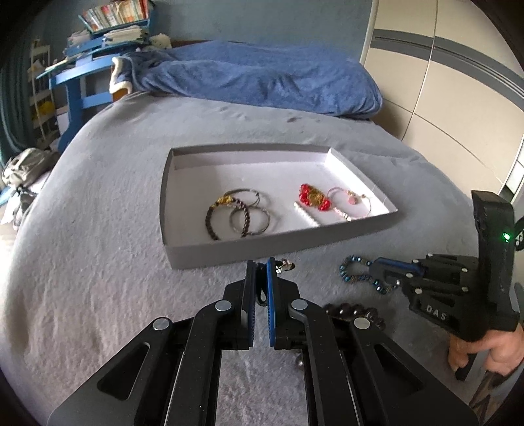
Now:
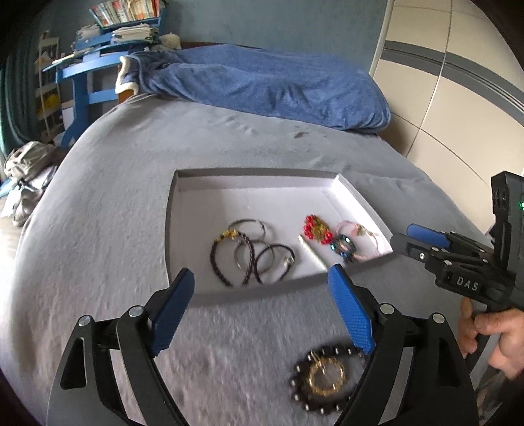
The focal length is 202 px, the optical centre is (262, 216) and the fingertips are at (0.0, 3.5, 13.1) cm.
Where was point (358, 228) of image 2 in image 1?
[353, 197]
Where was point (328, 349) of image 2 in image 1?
[332, 308]
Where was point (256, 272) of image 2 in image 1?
[252, 233]
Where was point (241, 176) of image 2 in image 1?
[235, 152]
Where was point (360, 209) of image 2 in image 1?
[354, 178]
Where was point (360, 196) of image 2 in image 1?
[354, 167]
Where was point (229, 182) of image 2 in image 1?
[223, 158]
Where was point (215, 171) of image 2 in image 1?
[209, 148]
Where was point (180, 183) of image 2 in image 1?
[176, 160]
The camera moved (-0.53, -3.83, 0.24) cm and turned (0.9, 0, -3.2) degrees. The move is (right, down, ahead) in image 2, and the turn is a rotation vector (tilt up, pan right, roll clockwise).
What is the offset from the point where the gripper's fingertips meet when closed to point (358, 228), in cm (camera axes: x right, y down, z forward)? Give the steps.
In image 1: (353, 197)
Lens distortion: too large to triangulate
Estimated depth ≈ 29.3 cm
Right of the camera ≈ 15.3 cm
Down from the camera ≈ 1.9 cm
Offset = (right, down, depth) - fingertips = (15.3, 1.9, 29.3) - (0.0, 3.5, 13.1) = (15.3, -1.6, 16.2) cm
Between the fingers? no
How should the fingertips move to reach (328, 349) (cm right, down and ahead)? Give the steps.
In image 1: (332, 308)
Lens distortion: too large to triangulate
Estimated depth ≈ 15.1 cm
Right of the camera ≈ 6.2 cm
Down from the camera ≈ 12.4 cm
Offset = (right, down, depth) - fingertips = (6.2, 12.4, 15.1) - (0.0, 3.5, 13.1) = (6.2, 8.9, 2.0) cm
Between the fingers? no
